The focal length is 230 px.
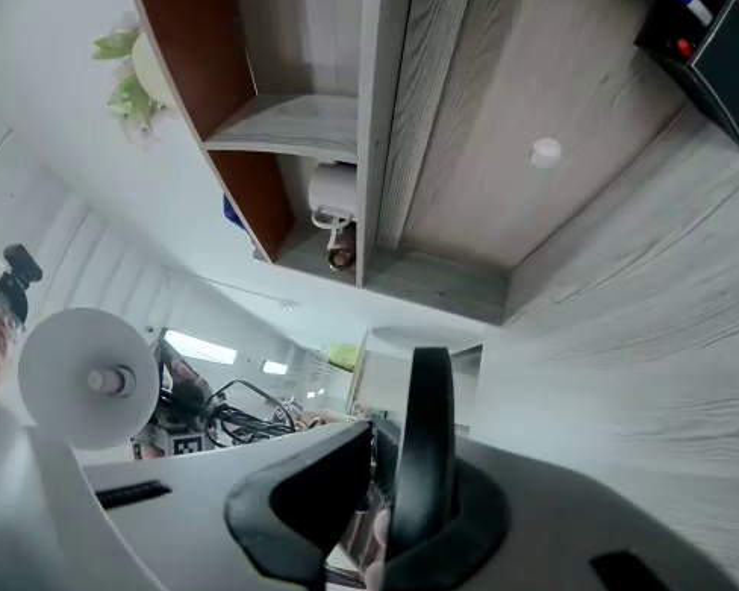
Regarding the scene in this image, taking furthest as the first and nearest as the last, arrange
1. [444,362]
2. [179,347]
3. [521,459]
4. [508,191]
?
[179,347], [508,191], [444,362], [521,459]

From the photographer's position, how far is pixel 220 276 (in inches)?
59.41

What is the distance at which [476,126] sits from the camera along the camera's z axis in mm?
251

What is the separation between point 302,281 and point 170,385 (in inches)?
36.20

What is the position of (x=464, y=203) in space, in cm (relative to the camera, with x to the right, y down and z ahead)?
(16.9, -16.7, 38.0)

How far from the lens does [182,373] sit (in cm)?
26.0

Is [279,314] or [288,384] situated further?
[288,384]

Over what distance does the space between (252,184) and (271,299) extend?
4.886ft

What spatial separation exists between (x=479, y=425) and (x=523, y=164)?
0.496 meters

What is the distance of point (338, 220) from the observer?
0.368 meters

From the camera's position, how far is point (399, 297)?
1.630 feet

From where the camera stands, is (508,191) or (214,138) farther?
(508,191)

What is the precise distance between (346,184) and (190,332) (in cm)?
284.0

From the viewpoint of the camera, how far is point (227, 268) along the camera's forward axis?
1295mm

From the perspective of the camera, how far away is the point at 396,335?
64.49 inches

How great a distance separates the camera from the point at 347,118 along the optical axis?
232 mm

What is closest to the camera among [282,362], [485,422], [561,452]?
[561,452]

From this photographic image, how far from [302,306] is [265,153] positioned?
4.493 feet

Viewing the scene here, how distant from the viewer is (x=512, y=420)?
32.2cm

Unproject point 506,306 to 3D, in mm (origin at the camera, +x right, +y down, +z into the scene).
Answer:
(314, 23, 474)

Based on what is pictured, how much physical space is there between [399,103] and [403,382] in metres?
1.122

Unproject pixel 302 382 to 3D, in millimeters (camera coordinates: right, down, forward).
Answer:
(-1278, 1627, 4019)

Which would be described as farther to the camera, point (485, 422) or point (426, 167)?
point (485, 422)
